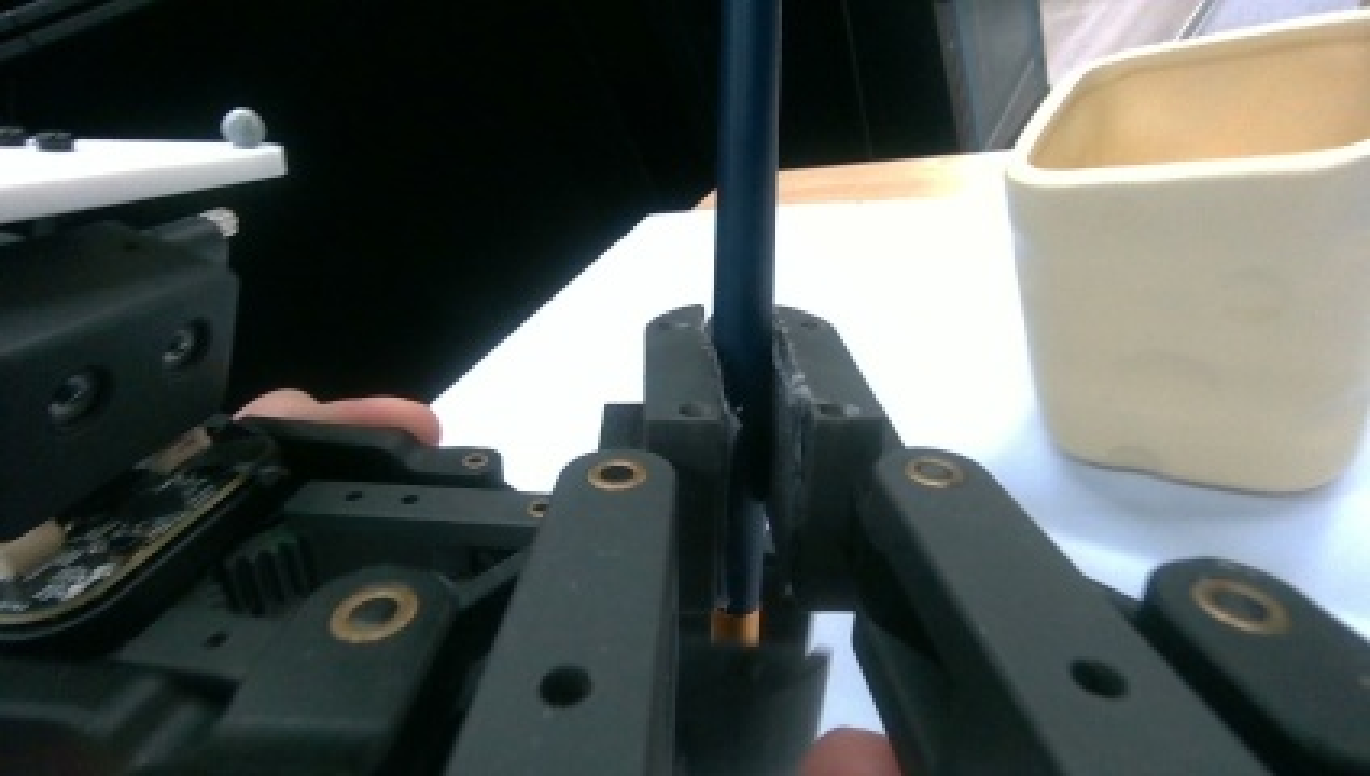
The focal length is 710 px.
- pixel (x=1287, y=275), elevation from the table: 8.4 centimeters
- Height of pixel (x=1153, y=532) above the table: 0.0 centimeters
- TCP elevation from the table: 13.4 centimeters
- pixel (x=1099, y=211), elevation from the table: 10.2 centimeters
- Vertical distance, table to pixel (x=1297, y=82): 9.6 centimeters
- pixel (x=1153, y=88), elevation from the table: 10.1 centimeters
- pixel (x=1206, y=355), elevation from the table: 5.8 centimeters
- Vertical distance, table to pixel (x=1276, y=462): 2.0 centimeters
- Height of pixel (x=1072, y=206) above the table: 10.4 centimeters
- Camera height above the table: 20.4 centimeters
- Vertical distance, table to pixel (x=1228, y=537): 0.0 centimeters
